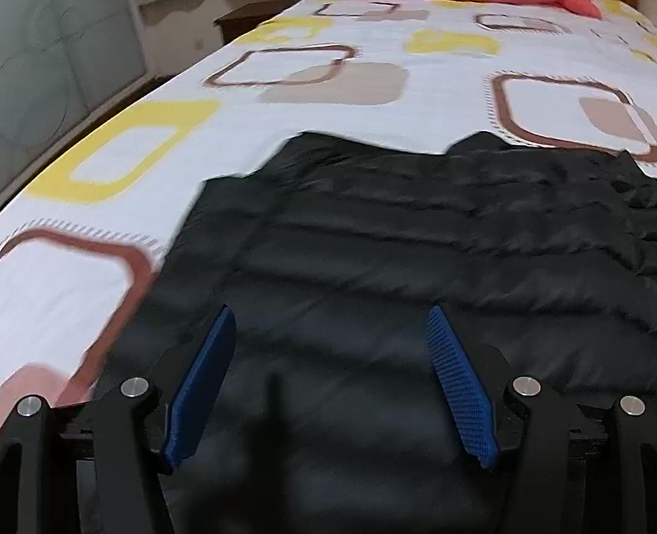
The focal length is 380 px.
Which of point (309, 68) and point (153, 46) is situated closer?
point (309, 68)

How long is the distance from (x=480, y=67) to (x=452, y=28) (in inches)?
10.95

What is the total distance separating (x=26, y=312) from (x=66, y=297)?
0.163 ft

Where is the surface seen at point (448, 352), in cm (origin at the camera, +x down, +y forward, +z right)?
(2.4, 10.1, 3.3)

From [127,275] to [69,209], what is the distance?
6.44 inches

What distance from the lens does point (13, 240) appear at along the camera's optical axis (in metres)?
0.333

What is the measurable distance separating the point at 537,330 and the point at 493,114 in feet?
1.081

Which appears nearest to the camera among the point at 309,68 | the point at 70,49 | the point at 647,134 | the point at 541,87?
the point at 647,134

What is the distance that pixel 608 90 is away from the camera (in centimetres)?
46.5

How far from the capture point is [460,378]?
89 millimetres

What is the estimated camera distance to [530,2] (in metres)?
0.901

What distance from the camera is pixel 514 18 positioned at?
2.565ft

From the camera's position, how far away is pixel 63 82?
1.552 m

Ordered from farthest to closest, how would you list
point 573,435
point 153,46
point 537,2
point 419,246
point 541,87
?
point 153,46 > point 537,2 > point 541,87 > point 419,246 > point 573,435

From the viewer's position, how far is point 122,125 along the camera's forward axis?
1.618ft

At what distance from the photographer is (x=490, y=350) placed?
92 millimetres

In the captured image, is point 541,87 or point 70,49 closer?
point 541,87

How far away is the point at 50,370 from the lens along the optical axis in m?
0.226

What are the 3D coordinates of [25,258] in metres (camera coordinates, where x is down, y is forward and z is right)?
(0.004, 0.311, -0.322)

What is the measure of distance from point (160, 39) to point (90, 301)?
7.982 feet

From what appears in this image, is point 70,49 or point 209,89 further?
point 70,49

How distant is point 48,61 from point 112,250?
1.998 metres

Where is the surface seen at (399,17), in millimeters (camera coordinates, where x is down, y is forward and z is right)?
(-623, 797, 179)
